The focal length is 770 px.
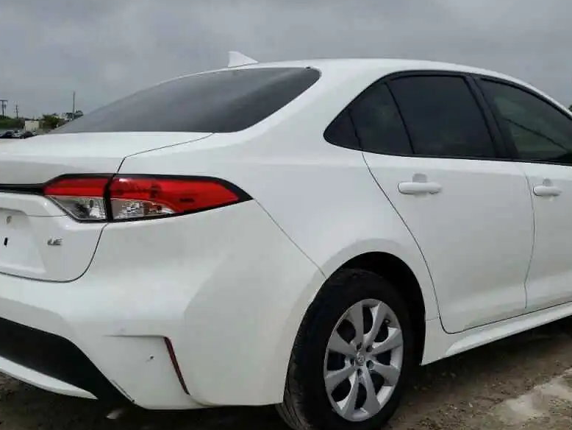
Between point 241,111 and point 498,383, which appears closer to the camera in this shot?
point 241,111

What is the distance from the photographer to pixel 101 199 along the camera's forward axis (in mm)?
2541

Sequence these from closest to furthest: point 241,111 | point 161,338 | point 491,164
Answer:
point 161,338 < point 241,111 < point 491,164

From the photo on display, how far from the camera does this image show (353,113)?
3.18 metres

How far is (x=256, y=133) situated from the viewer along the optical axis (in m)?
2.82

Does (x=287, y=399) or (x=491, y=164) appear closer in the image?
(x=287, y=399)

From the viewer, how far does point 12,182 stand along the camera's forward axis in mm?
2789

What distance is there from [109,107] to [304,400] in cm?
176

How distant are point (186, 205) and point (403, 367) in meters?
1.26

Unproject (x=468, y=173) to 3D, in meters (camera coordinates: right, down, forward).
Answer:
(0.83, -0.19, 3.53)

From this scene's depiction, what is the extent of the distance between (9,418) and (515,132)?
2.83 meters

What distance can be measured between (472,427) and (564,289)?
1247mm

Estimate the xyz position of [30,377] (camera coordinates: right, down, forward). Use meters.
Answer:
(-0.91, 0.58, 2.69)

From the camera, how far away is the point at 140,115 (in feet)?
10.8

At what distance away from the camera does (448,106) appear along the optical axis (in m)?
3.69

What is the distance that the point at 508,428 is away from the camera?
130 inches

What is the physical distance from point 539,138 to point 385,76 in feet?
4.01

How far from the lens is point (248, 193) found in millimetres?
2657

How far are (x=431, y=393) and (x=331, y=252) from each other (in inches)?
50.9

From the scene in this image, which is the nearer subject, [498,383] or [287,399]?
[287,399]

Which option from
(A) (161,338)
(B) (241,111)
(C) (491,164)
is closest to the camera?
(A) (161,338)

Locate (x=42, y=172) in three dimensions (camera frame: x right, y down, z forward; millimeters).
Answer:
(-849, -147, 2666)

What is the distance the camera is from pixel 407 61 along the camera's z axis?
3.66 meters
